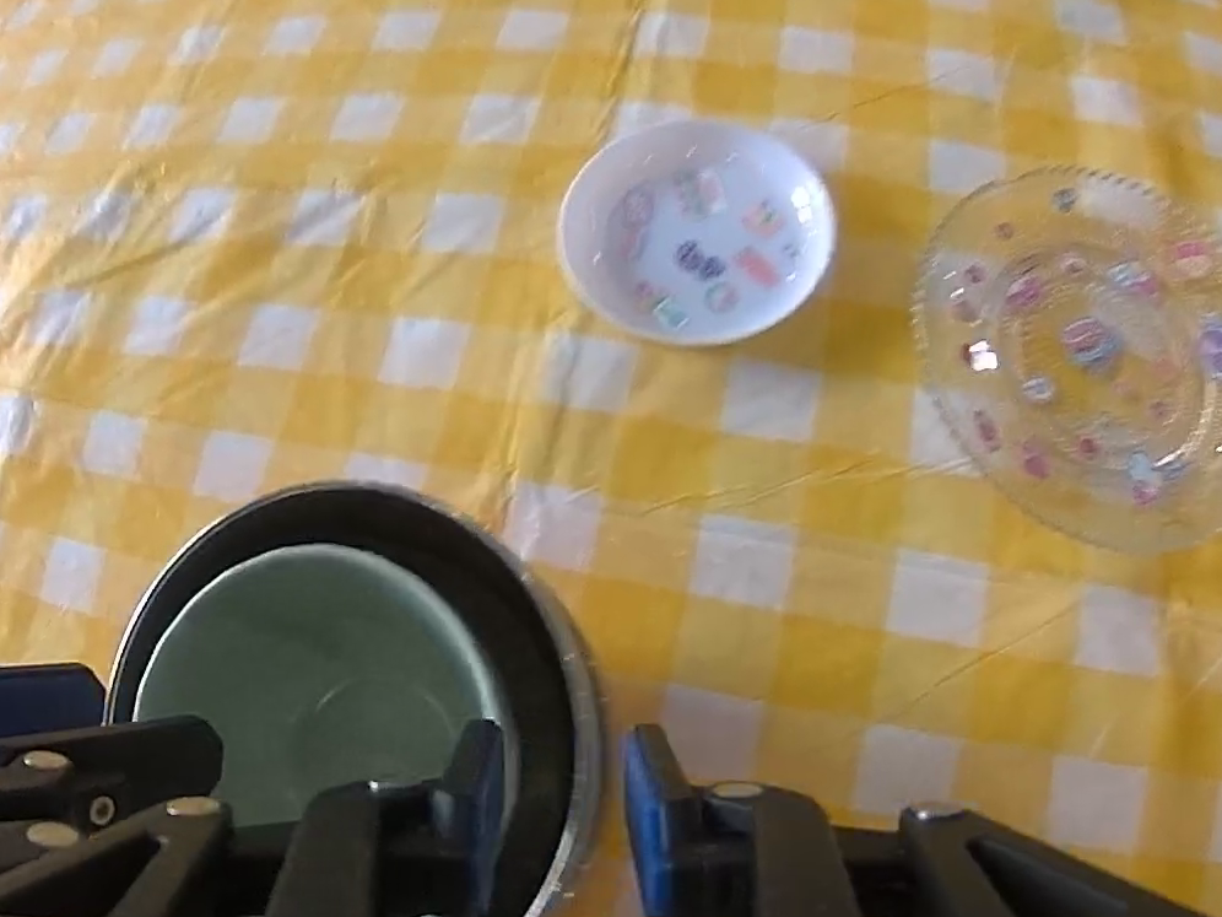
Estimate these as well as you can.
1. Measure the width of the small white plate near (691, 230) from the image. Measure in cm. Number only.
10
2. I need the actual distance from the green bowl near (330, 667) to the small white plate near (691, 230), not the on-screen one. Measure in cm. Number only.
22
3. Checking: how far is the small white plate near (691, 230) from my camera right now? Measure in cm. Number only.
32
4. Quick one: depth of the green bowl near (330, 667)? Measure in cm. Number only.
18
